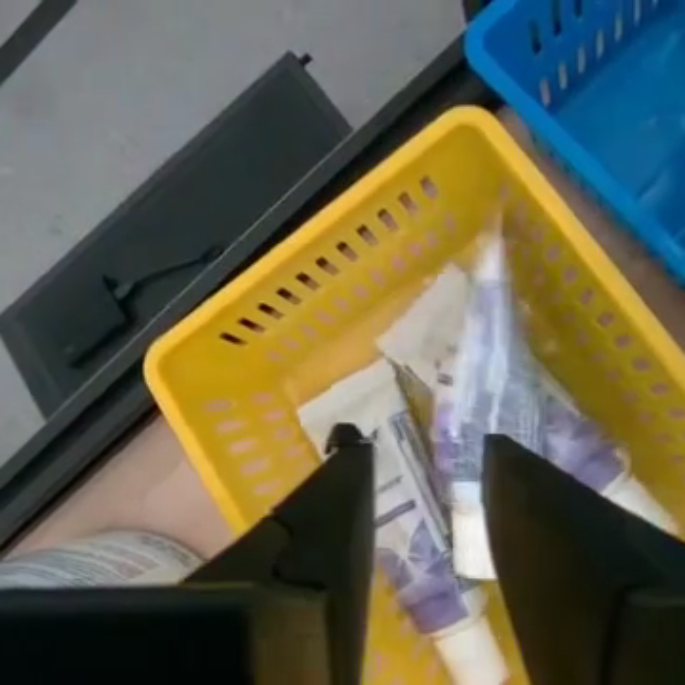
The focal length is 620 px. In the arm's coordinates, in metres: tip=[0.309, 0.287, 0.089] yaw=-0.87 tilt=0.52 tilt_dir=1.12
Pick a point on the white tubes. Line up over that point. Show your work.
White tubes: at (461, 499)
Going straight down, the gripper lands at: (457, 443)
Gap right in the image ≈ 0.001 m
Gap up in the image ≈ -0.016 m
Image right, in the arm's axes = (cos(yaw), sin(yaw)) = (cos(-0.87), sin(-0.87)) = (0.645, -0.764)
Image up, in the arm's axes = (-sin(yaw), cos(yaw)) = (0.764, 0.645)
Move = gap right × image right + gap up × image up = 0.001 × (0.645, -0.764) + (-0.016) × (0.764, 0.645) = (-0.012, -0.011) m
New position = tip + move = (0.309, 0.287) + (-0.012, -0.011) = (0.297, 0.276) m
Length of the move = √((-0.012)² + (-0.011)²) = 0.016 m
Lined up before moving (within 0.02 m)? 0.016 < 0.02, so yes
